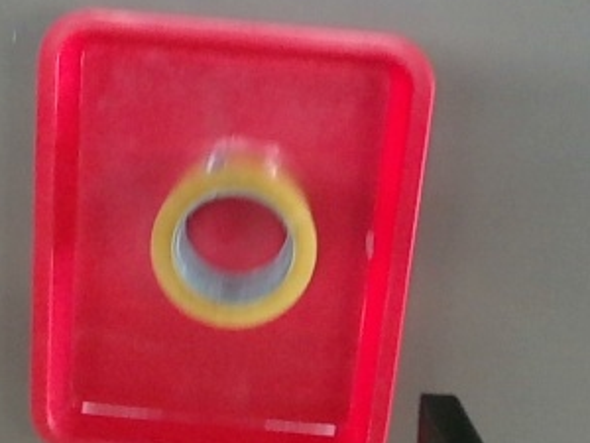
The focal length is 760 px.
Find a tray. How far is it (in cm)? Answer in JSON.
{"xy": [89, 310], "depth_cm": 57.1}
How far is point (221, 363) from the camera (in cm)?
57.8
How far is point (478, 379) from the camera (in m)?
0.58
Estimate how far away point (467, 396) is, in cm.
58.0
